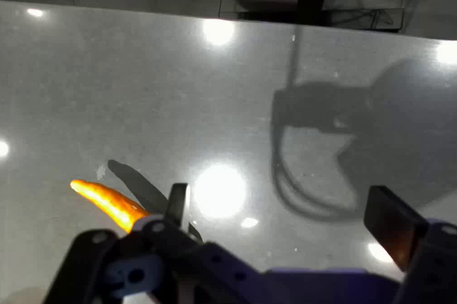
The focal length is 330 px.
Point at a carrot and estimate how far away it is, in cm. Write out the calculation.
Pixel: (120, 208)
Endpoints: (101, 209), (116, 190)
Size in pixels = √((116 − 101)² + (209 − 190)²) = 24 px
Real size ≈ 2.2 cm
Distance = focal length × real size ÷ size in pixels = 330 × 2.2 ÷ 24 = 30.3 cm
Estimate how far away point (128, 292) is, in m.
0.115
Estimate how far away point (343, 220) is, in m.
0.320
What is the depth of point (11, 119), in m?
0.388
